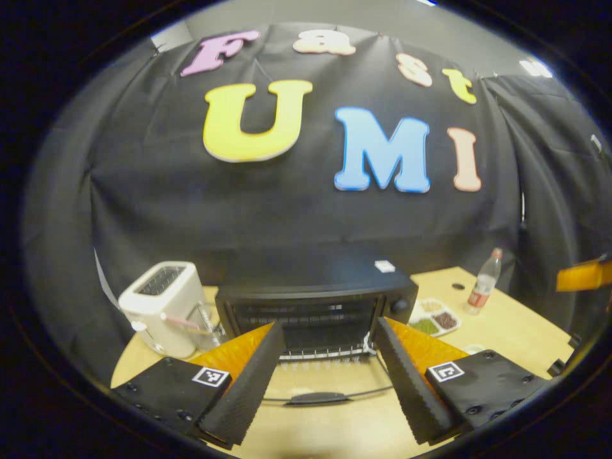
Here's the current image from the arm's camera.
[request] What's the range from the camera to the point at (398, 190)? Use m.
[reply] The camera is 0.590 metres from the point at (398, 190).
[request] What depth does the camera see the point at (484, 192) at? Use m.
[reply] It's roughly 0.539 metres from the lens.
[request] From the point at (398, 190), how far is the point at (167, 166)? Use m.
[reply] Roughly 0.729 metres.
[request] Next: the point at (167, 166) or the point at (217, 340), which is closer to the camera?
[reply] The point at (217, 340) is nearer the lens.
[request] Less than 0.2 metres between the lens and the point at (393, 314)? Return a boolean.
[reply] false
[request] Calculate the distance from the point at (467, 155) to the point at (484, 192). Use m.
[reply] About 0.170 metres.
